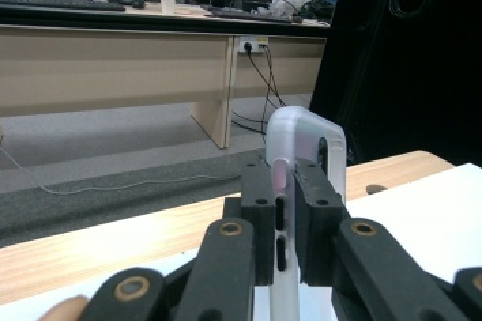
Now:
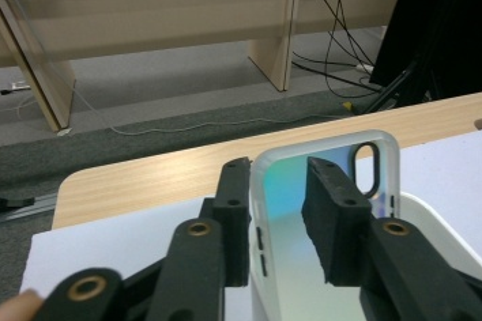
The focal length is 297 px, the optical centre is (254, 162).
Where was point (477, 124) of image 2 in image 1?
[368, 189]
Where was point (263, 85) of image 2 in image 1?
[205, 142]
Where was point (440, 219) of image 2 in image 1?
hidden
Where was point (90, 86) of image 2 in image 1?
[20, 142]
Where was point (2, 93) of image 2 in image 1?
out of view
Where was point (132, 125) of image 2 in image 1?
[66, 184]
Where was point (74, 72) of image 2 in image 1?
[2, 128]
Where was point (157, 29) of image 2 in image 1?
[98, 90]
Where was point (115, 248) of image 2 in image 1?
out of view
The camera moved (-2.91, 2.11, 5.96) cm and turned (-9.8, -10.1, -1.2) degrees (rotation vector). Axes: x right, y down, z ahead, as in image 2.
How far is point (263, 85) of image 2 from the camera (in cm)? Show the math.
Same point in image 1: (205, 142)
Lens distortion: small
With the camera's turn undone = (205, 142) rotated by (9.8, 10.1, 1.2) degrees = (258, 90)
Parallax in x = 258 - 263 = -5 px, too small to triangulate
Estimated depth ≈ 180.9 cm
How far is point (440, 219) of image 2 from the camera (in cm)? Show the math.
Same point in image 1: hidden, so can't triangulate
Estimated depth ≈ 26.3 cm
